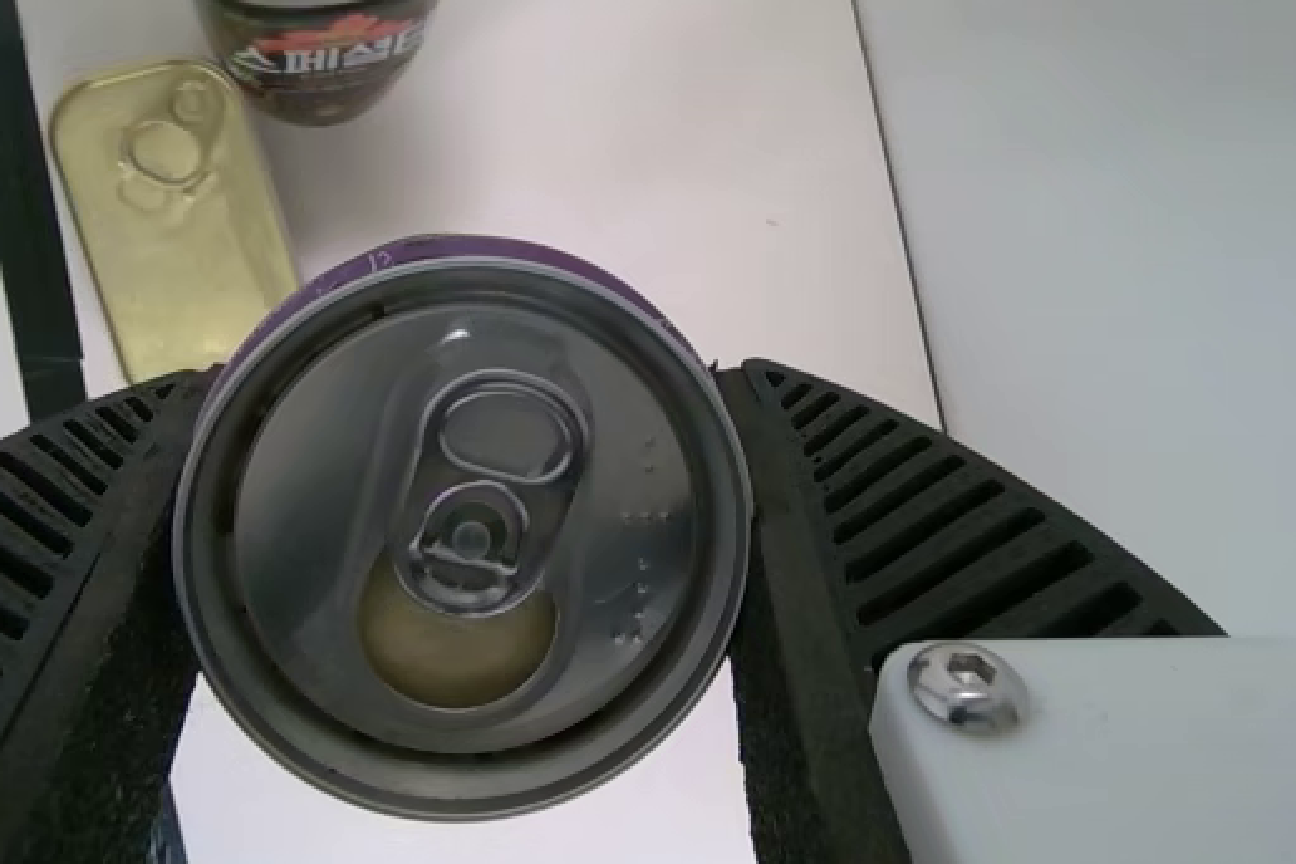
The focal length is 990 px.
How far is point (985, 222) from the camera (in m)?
0.347
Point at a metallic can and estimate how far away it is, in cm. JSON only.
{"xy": [463, 501], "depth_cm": 9.3}
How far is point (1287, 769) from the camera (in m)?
0.057
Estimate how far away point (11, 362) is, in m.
0.314
